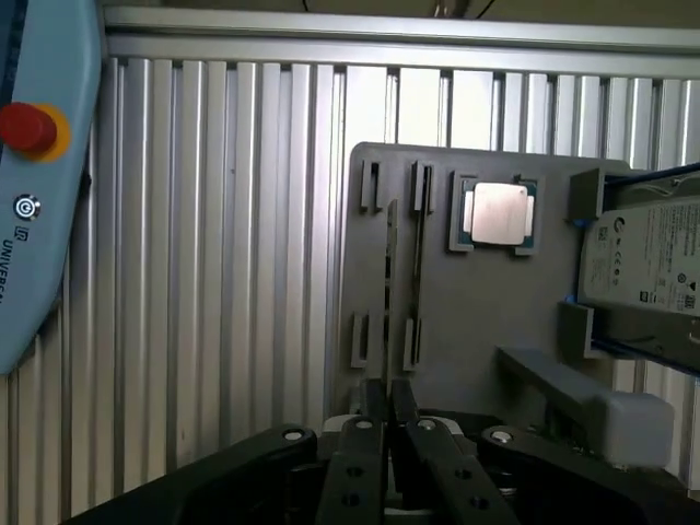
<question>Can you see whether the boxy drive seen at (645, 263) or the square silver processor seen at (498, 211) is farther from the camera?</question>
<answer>The square silver processor is the farther one.</answer>
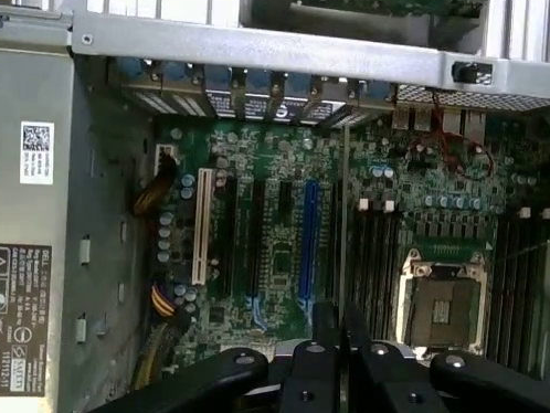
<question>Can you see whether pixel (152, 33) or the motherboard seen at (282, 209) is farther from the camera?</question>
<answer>The motherboard seen at (282, 209) is the farther one.</answer>
